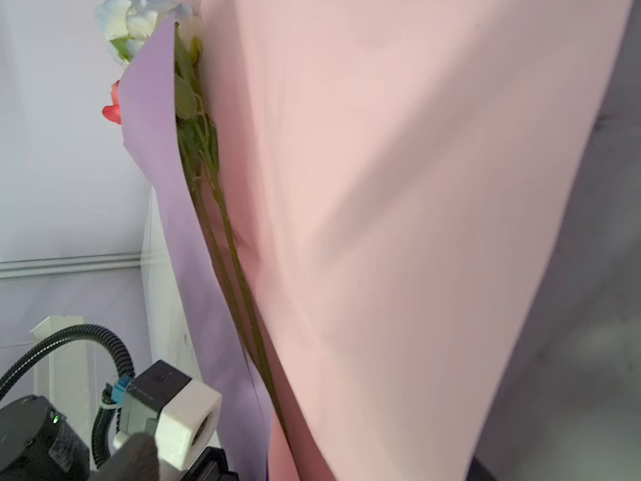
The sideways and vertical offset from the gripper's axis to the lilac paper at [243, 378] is 2.6cm left and 12.0cm down.
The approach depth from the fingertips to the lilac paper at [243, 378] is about 13.4cm.
